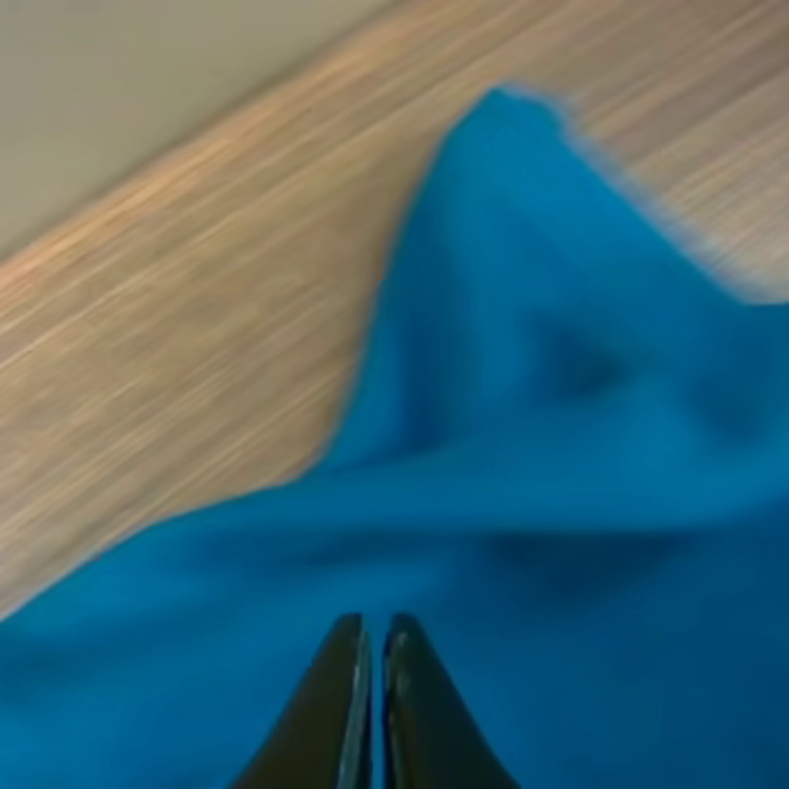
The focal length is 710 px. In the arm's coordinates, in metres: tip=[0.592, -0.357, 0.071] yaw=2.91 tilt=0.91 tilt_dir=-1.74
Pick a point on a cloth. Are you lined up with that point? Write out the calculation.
Cloth: pixel (711, 507)
Where the gripper would land, going straight down: (404, 686)
Gap right in the picture ≈ 0.071 m
Gap up in the picture ≈ 0.037 m
Picture right, in the arm's axes = (cos(yaw), sin(yaw)) = (cos(2.91), sin(2.91)) = (-0.973, 0.230)
Picture up, in the arm's axes = (-sin(yaw), cos(yaw)) = (-0.230, -0.973)
Move = gap right · picture right + gap up · picture up = 0.071 · (-0.973, 0.230) + 0.037 · (-0.230, -0.973) = (-0.078, -0.020) m
New position = tip + move = (0.592, -0.357) + (-0.078, -0.020) = (0.514, -0.377) m
Length of the move = √((-0.078)² + (-0.020)²) = 0.081 m
Lined up (within 0.02 m)? 0.081 ≥ 0.02, so no
